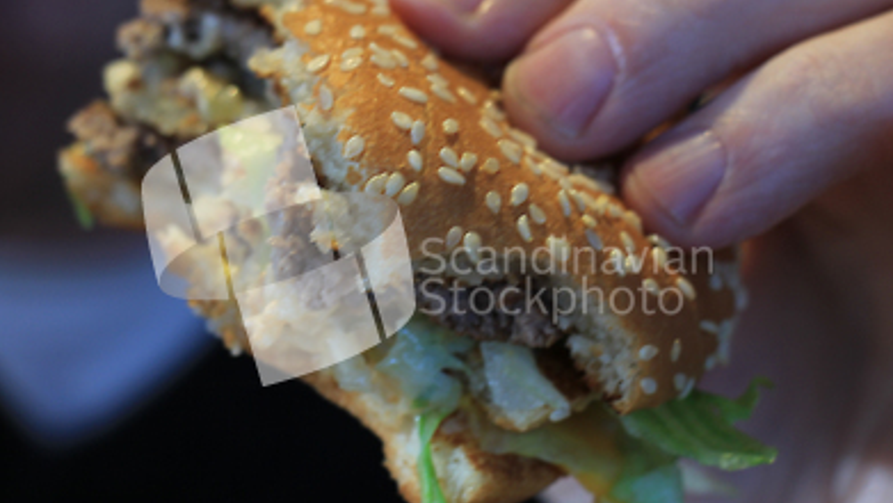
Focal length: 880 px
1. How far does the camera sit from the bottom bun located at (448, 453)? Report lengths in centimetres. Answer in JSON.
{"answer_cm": 12.5}
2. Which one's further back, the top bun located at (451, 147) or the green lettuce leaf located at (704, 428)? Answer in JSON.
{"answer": "green lettuce leaf"}
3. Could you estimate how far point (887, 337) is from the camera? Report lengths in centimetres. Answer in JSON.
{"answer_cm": 18.0}
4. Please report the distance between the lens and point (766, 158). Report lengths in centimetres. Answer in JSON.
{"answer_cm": 11.9}
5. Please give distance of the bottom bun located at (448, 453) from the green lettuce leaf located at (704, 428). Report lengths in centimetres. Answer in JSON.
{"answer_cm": 3.9}
